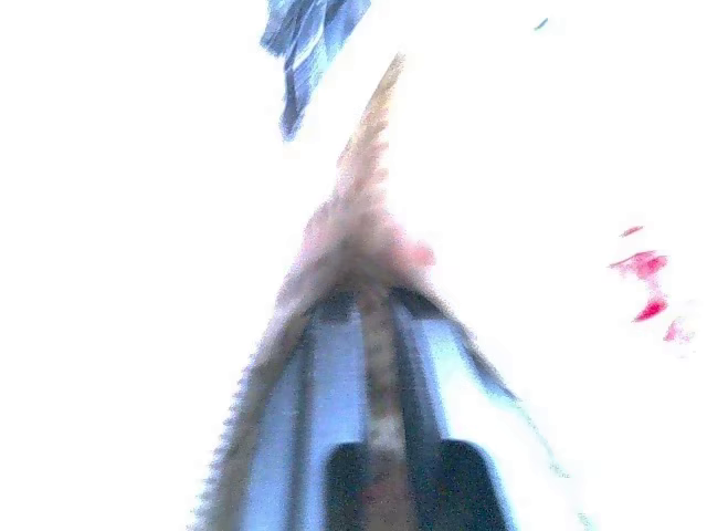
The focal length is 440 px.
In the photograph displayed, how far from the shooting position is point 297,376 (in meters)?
0.068

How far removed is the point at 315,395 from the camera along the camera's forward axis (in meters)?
0.064

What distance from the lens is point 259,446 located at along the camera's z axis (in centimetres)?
6.0

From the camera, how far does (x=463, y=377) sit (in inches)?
2.61

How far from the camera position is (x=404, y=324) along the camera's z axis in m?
0.076

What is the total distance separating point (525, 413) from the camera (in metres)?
0.065

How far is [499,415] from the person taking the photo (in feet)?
0.204

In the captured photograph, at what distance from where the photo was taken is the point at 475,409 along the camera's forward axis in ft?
0.205
